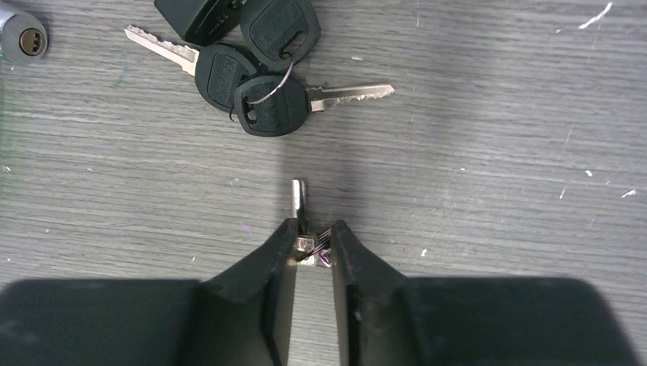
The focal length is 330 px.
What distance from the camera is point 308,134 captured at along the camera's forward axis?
143 millimetres

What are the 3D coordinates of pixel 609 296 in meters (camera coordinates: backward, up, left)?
(-0.150, -0.050, -0.133)

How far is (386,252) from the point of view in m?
0.154

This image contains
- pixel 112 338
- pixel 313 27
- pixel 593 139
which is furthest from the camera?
pixel 593 139

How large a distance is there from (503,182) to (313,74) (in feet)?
0.304

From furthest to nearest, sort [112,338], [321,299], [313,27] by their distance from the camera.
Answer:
[321,299] > [313,27] > [112,338]

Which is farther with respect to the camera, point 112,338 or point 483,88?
point 483,88

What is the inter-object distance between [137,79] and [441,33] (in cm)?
12.9

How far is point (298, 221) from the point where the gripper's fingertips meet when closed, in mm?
7

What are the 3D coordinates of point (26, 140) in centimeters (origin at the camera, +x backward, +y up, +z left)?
(-15.8, 2.2, 14.2)

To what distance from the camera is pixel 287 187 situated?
0.495ft

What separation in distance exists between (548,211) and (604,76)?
0.057 m

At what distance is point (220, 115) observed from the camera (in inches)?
5.72

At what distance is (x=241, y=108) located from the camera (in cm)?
12.9

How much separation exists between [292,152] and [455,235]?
82mm

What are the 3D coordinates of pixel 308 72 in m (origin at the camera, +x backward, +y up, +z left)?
(-0.136, 0.047, 0.004)

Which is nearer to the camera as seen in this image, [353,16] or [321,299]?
[353,16]

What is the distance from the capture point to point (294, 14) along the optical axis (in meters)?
0.111

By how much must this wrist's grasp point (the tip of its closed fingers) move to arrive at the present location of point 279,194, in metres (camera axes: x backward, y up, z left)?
(-0.003, 0.015, 0.015)

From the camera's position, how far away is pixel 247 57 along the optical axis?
127 millimetres

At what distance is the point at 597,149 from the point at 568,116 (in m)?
0.019

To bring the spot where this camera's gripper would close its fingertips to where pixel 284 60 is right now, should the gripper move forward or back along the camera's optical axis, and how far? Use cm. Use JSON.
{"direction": "back", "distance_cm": 3.2}

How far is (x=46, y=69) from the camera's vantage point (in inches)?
5.81

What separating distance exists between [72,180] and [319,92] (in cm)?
13.0

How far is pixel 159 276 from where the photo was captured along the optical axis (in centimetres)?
17.1

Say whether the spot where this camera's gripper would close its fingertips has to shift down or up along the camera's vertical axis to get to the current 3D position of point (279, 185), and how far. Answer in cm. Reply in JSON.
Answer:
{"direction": "up", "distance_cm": 1.9}
